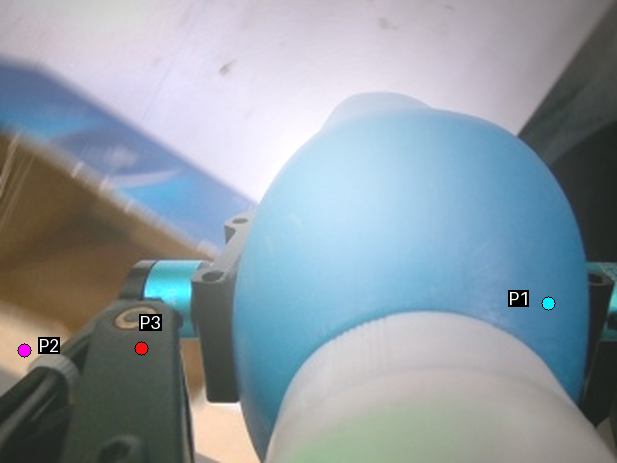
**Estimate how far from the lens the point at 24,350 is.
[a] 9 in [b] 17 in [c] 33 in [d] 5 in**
[b]

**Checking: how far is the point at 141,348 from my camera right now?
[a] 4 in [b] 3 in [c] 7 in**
[b]

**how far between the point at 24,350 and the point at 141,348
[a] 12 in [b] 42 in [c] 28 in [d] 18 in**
[d]

